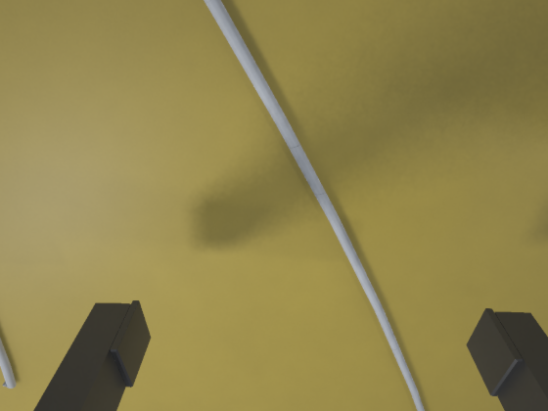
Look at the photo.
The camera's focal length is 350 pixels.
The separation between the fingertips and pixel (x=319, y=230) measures 1.5 inches.
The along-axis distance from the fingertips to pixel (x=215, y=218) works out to 1.4 inches.
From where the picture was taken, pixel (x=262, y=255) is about 5.7 inches away.
